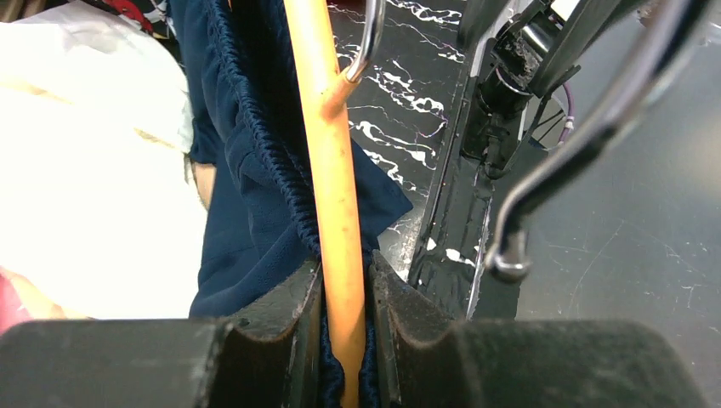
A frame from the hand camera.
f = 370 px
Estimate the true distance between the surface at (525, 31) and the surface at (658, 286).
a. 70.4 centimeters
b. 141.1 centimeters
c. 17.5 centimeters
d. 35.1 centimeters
d.
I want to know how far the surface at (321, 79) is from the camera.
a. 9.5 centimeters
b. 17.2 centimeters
a.
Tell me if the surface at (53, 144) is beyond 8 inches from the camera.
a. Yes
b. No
a.
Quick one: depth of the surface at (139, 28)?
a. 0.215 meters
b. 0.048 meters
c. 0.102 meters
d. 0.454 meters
d.
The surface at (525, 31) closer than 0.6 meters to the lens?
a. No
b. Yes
b.
